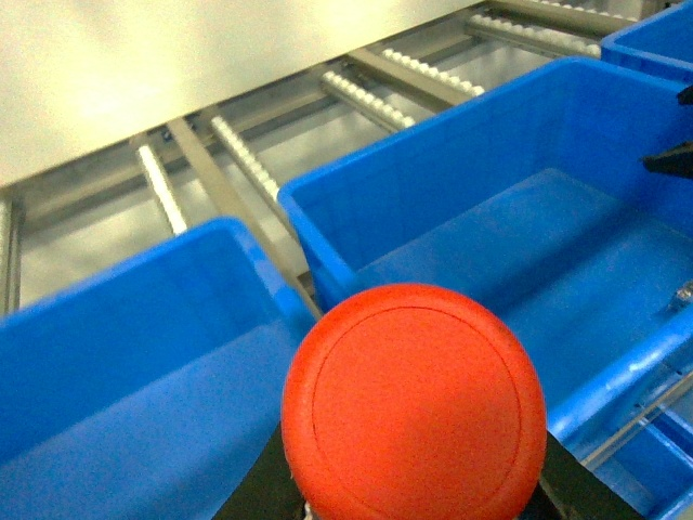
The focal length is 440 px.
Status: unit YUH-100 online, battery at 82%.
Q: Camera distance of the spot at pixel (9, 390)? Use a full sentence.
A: Relative to the camera, the spot at pixel (9, 390) sits at a depth of 399 mm.
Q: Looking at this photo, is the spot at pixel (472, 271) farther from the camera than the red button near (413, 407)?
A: Yes
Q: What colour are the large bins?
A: The large bins are blue.
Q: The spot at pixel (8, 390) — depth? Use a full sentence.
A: The camera is separated from the spot at pixel (8, 390) by 399 mm.
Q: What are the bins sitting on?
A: A metal rack with rollers
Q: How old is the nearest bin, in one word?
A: Unknown
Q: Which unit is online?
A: The unit online is YUH-100.
